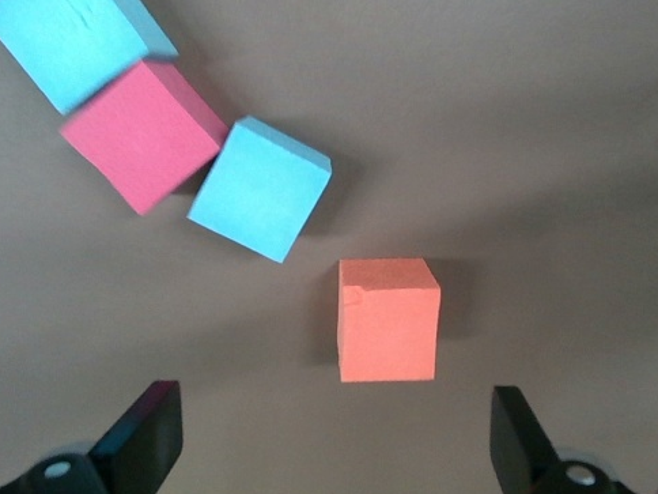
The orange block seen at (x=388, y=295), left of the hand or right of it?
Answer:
right
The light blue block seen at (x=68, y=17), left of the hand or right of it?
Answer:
left
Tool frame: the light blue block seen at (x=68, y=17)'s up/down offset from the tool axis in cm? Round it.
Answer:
up 15
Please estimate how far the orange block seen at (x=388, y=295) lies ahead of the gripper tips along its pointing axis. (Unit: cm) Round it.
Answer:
14
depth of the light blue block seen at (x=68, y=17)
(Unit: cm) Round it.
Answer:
26
